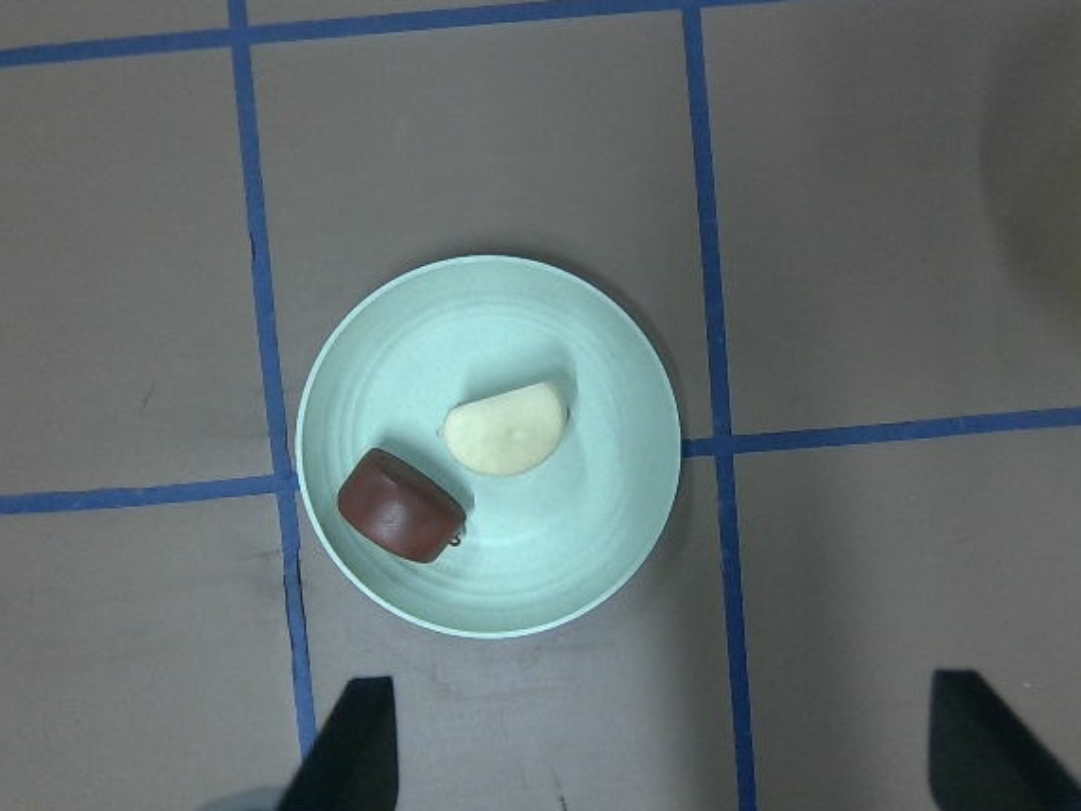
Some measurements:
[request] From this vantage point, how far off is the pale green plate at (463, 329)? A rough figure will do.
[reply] 47cm
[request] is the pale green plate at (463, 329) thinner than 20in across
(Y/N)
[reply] Y
